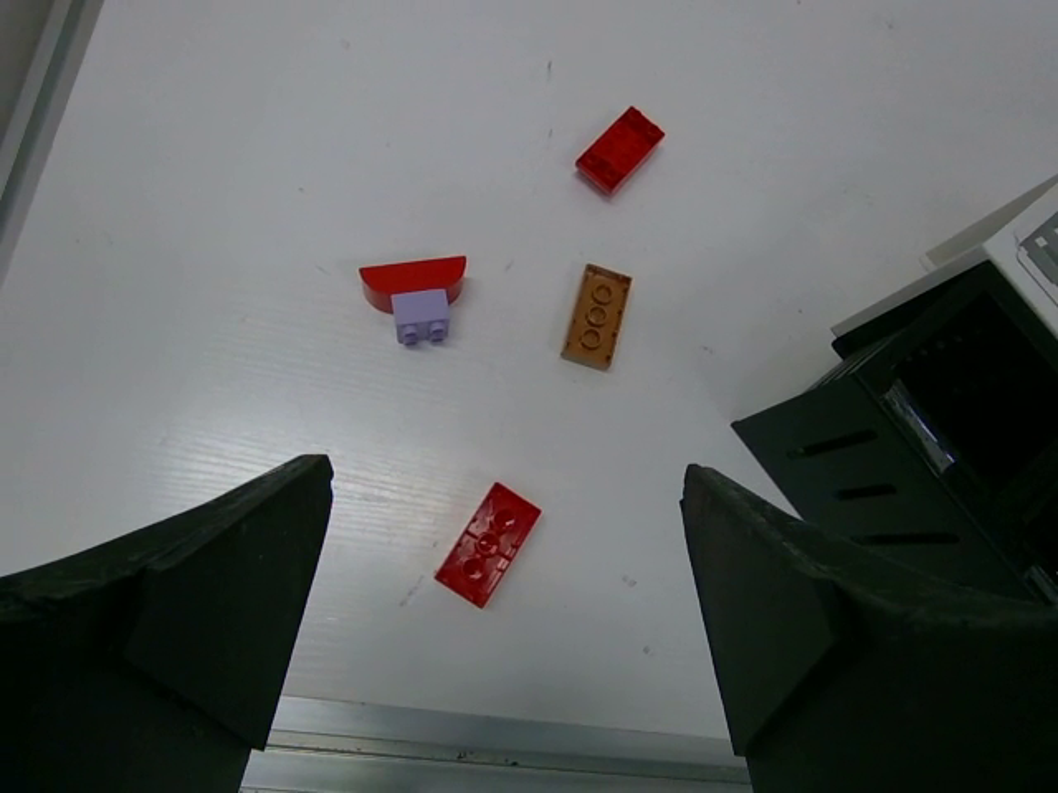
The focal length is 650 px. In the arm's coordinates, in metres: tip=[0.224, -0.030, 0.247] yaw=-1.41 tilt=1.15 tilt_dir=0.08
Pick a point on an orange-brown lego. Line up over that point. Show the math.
Orange-brown lego: pixel (604, 288)
Going straight down, the gripper lands at: (446, 535)
Error right in the image ≈ 0.095 m
Error up in the image ≈ 0.158 m
Image right, in the arm's axes = (cos(yaw), sin(yaw)) = (cos(-1.41), sin(-1.41)) = (0.160, -0.987)
Image up, in the arm's axes = (-sin(yaw), cos(yaw)) = (0.987, 0.160)
Move = error right × image right + error up × image up = 0.095 × (0.160, -0.987) + 0.158 × (0.987, 0.160) = (0.171, -0.068) m
New position = tip + move = (0.224, -0.030) + (0.171, -0.068) = (0.395, -0.098) m
Length of the move = √(0.171² + (-0.068)²) = 0.184 m
Already lined up (within 0.02 m)? 0.184 ≥ 0.02, so no
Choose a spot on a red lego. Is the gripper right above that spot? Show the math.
Red lego: pixel (493, 536)
Going straight down, the gripper lands at: (446, 535)
Error right in the image ≈ 0.025 m
Error up in the image ≈ -0.001 m
Image right, in the arm's axes = (cos(yaw), sin(yaw)) = (cos(-1.41), sin(-1.41)) = (0.160, -0.987)
Image up, in the arm's axes = (-sin(yaw), cos(yaw)) = (0.987, 0.160)
Move = error right × image right + error up × image up = 0.025 × (0.160, -0.987) + (-0.001) × (0.987, 0.160) = (0.003, -0.025) m
New position = tip + move = (0.224, -0.030) + (0.003, -0.025) = (0.227, -0.055) m
Length of the move = √(0.003² + (-0.025)²) = 0.025 m
Lined up (within 0.02 m)? 0.025 ≥ 0.02, so no
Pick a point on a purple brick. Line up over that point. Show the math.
Purple brick: pixel (420, 313)
Going straight down, the gripper lands at: (446, 535)
Error right in the image ≈ -0.022 m
Error up in the image ≈ 0.123 m
Image right, in the arm's axes = (cos(yaw), sin(yaw)) = (cos(-1.41), sin(-1.41)) = (0.160, -0.987)
Image up, in the arm's axes = (-sin(yaw), cos(yaw)) = (0.987, 0.160)
Move = error right × image right + error up × image up = -0.022 × (0.160, -0.987) + 0.123 × (0.987, 0.160) = (0.118, 0.041) m
New position = tip + move = (0.224, -0.030) + (0.118, 0.041) = (0.342, 0.011) m
Length of the move = √(0.118² + 0.041²) = 0.125 m
Already lined up (within 0.02 m)? 0.125 ≥ 0.02, so no
